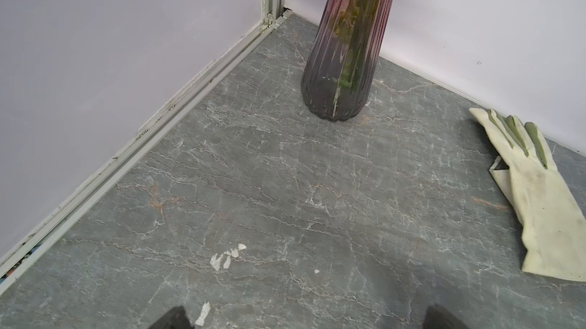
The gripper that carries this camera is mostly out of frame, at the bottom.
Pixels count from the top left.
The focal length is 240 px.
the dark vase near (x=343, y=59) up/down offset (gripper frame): up: 8.2 cm
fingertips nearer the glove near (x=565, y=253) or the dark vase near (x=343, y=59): the dark vase
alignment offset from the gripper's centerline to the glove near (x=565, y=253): right: 34.3 cm / down: 12.9 cm
